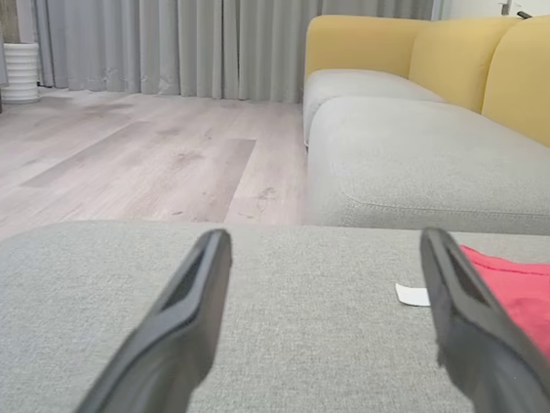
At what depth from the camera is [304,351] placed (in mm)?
299

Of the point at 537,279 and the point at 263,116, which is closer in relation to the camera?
the point at 537,279

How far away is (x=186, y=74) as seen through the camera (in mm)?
3747

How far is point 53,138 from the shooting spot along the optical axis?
7.655 ft

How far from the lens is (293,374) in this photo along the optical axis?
0.922ft

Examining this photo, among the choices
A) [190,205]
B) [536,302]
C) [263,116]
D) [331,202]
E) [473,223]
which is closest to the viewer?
[536,302]

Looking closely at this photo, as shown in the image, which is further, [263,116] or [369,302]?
[263,116]

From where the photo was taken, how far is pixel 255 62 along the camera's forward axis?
12.138ft

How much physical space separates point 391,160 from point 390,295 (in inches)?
20.25

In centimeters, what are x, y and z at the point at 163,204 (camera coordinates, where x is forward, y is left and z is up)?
(159.8, 36.0, 0.6)

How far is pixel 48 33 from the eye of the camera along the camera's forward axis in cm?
369.4

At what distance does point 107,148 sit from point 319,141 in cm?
131.7

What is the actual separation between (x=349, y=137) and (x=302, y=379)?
2.710ft

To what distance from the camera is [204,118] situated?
117.82 inches

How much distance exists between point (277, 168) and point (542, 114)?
1.087 metres

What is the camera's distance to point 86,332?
0.325 m

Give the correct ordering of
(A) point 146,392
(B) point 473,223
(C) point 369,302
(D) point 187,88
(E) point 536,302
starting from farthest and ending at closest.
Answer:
(D) point 187,88, (B) point 473,223, (C) point 369,302, (E) point 536,302, (A) point 146,392

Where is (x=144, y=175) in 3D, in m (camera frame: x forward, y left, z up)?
(1.884, 0.494, 0.119)

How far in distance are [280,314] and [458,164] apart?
588mm

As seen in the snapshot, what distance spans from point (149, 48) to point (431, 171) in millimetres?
3360

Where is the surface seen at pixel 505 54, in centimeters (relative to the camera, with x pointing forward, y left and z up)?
(149.6, -75.8, 50.2)

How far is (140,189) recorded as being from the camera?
173.2cm
